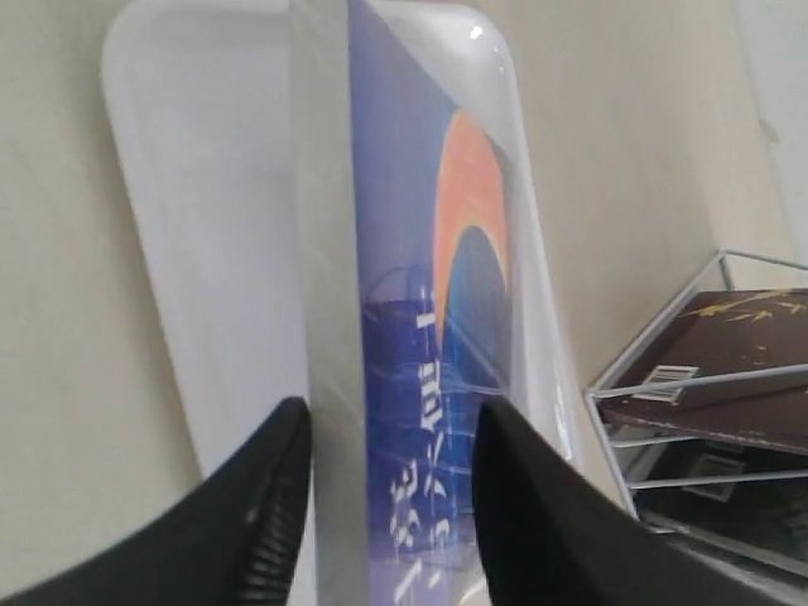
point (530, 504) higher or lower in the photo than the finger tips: Lower.
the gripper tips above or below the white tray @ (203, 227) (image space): Below.
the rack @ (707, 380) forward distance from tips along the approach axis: 190mm.
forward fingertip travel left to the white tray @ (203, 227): 115mm.
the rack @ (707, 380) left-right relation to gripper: Right.
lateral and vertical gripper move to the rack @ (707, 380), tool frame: Right: 165mm and down: 97mm.
